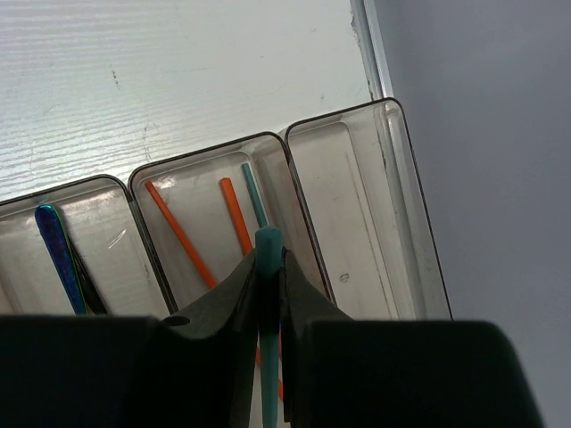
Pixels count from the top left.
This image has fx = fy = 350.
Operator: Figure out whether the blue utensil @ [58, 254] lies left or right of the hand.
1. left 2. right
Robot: 1. left
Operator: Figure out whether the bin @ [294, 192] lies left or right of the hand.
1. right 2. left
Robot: 1. right
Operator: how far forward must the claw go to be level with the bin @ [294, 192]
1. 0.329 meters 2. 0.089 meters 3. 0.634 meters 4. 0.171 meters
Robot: 2. 0.089 meters
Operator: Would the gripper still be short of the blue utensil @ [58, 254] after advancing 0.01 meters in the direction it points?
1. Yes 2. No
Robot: 1. Yes
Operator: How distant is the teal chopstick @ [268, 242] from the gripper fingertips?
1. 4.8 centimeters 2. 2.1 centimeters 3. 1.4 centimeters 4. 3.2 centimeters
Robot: 4. 3.2 centimeters
